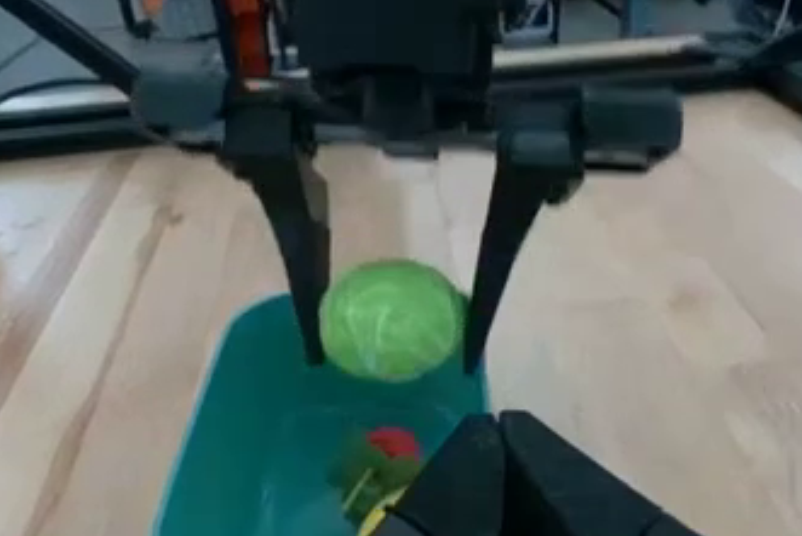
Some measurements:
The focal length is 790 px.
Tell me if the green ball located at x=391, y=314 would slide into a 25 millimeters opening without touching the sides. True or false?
False
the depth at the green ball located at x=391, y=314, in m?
0.257 meters.
